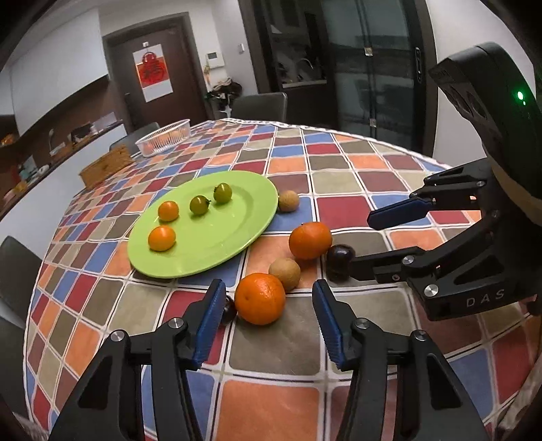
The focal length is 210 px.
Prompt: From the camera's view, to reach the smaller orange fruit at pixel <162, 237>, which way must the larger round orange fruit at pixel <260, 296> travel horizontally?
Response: left

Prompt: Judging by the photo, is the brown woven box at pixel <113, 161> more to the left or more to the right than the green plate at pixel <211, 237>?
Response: left

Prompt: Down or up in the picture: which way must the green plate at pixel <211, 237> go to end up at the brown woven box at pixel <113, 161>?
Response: up

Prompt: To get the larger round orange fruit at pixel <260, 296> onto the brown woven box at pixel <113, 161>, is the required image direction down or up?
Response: up

